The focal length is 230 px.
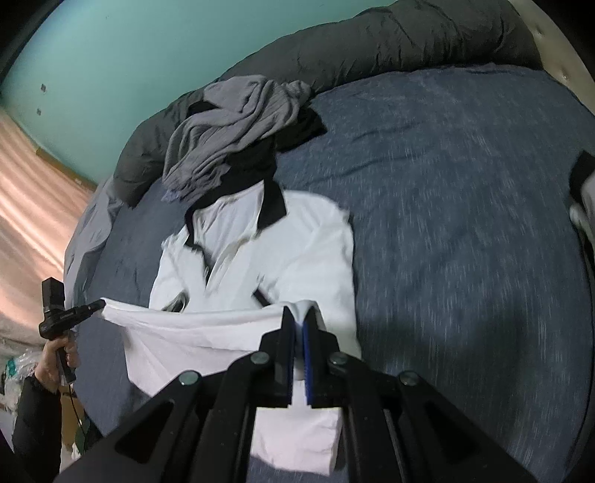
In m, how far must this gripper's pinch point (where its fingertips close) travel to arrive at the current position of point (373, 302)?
0.128

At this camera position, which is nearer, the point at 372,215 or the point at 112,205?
the point at 372,215

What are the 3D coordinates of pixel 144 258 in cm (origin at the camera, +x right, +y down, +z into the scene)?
(-43.8, 1.4, 55.2)

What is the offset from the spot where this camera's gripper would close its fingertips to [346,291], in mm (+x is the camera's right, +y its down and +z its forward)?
(51, 4, 109)

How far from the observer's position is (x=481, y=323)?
0.160 m

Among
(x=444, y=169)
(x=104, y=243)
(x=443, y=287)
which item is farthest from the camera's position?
(x=104, y=243)

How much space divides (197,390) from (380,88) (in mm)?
590

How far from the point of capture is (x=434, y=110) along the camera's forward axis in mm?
302

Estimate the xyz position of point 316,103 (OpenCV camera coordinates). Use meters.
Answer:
(0.049, -0.376, 0.480)

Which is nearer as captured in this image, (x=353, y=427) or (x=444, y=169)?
(x=353, y=427)

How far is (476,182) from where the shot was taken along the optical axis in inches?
8.54

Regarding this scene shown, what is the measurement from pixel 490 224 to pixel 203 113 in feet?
2.229

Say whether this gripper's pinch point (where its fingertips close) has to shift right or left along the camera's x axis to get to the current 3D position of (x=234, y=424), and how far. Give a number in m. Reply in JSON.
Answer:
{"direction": "left", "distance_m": 0.018}

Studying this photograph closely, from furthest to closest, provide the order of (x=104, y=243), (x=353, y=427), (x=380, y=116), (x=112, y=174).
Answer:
(x=112, y=174)
(x=104, y=243)
(x=380, y=116)
(x=353, y=427)

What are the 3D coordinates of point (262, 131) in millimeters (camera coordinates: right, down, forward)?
(-78, -277, 462)

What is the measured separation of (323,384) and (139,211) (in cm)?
95.8

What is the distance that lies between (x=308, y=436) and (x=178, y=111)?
94.8 centimetres

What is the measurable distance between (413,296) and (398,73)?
551 millimetres

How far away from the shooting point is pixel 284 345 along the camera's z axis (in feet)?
0.297

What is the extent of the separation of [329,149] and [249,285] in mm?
269

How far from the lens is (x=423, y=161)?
271mm

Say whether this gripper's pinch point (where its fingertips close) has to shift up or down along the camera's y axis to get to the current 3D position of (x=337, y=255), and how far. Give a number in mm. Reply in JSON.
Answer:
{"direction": "up", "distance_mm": 35}

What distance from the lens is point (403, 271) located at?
0.742ft

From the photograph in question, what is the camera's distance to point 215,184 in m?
0.496

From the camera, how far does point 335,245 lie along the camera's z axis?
266mm

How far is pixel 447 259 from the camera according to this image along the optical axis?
0.675 ft

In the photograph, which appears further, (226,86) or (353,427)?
(226,86)
